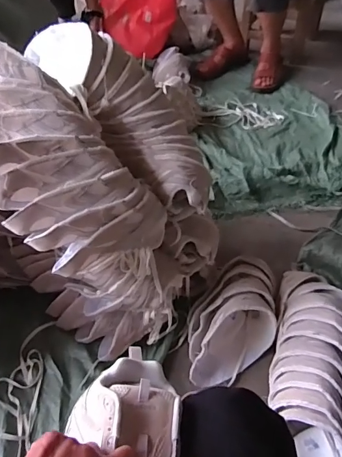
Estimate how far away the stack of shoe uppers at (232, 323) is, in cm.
92.0
